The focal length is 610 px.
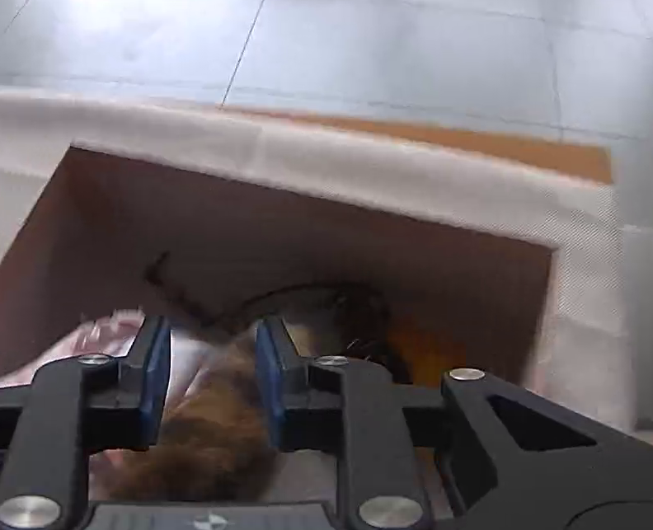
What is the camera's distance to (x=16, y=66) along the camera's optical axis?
115.3cm

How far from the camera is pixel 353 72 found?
3.558 ft

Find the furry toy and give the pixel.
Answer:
(202, 445)

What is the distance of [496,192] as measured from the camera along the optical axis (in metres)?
0.292

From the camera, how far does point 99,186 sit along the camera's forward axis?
25.5cm

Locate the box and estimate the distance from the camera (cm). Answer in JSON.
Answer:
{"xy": [284, 231], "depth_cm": 24.5}

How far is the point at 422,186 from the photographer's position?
0.968 ft

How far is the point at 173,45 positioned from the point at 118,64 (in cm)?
11.8

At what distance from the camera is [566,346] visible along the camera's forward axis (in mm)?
254

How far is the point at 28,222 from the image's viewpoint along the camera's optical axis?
0.742ft

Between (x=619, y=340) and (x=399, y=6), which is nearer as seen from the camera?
(x=619, y=340)

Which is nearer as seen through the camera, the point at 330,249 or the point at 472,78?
the point at 330,249

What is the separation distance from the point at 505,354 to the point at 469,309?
0.029 m

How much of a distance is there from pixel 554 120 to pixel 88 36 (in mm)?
960

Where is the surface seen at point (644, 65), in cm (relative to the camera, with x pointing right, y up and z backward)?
(66.0, 36.9, -108.0)

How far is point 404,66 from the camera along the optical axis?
3.580ft

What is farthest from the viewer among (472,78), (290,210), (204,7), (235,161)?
(204,7)

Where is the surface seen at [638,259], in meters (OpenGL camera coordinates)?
(0.490, -0.005, -0.874)

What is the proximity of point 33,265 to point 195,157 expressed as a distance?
10.9 centimetres
